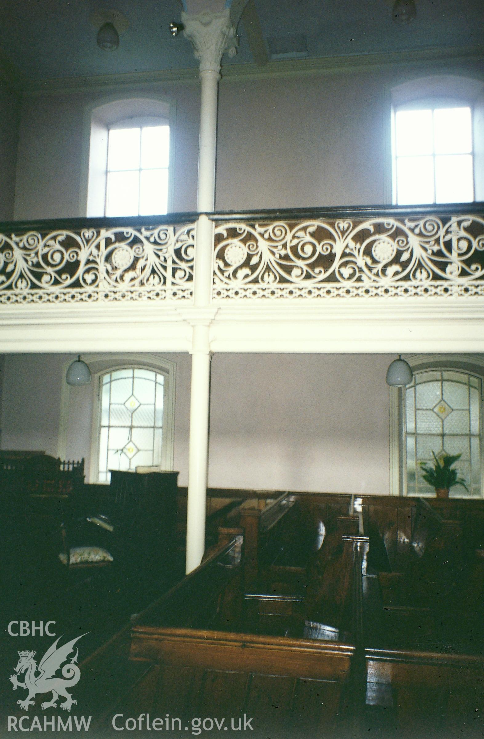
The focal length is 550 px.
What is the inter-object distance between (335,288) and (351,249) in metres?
0.39

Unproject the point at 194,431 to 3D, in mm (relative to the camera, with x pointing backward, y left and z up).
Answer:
(-4824, 421, -550)

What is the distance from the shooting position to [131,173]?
881 centimetres

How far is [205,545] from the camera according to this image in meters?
5.65

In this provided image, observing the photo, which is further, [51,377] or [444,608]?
[51,377]

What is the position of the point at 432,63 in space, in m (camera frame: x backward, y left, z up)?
(-7.74, -2.70, 4.34)

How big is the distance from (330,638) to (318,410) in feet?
16.7

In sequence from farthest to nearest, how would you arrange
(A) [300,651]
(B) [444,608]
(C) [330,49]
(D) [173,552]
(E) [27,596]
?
(C) [330,49]
(D) [173,552]
(E) [27,596]
(B) [444,608]
(A) [300,651]

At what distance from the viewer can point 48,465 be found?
7.74m

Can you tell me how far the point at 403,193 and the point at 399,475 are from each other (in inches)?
162

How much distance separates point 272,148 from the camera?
26.8ft

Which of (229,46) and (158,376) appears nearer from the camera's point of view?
(229,46)

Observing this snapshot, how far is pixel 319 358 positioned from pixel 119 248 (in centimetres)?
378

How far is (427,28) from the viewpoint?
24.1 ft

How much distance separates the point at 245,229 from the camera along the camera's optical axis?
4.97 m

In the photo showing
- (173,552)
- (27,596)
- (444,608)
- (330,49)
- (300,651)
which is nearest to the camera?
(300,651)

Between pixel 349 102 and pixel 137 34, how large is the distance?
3139 millimetres

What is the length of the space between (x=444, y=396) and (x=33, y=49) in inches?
310

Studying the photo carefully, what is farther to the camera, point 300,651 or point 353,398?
point 353,398

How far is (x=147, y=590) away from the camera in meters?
5.42

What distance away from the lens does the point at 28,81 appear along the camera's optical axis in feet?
28.5

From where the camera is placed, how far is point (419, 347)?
466 cm

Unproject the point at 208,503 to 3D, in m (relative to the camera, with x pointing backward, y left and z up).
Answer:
(-7.29, 0.44, -1.80)
